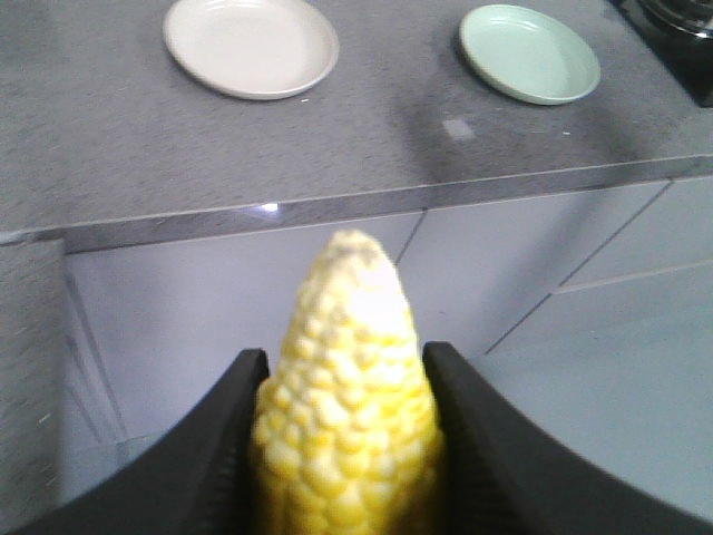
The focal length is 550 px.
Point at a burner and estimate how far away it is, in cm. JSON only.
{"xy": [684, 50], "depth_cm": 88.1}
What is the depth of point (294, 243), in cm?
64.2
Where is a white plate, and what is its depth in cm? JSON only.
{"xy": [251, 49], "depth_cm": 67.4}
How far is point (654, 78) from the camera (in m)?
0.826
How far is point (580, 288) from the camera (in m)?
1.142
